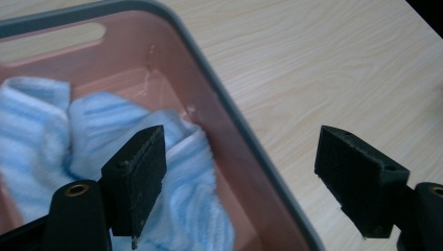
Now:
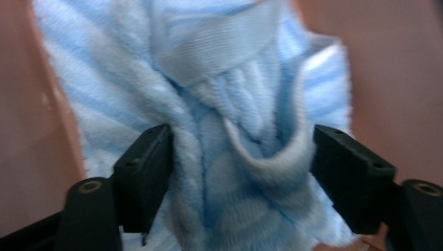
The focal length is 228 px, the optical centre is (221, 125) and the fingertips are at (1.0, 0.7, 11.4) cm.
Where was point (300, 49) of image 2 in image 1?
[171, 141]
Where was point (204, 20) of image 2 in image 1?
[112, 132]
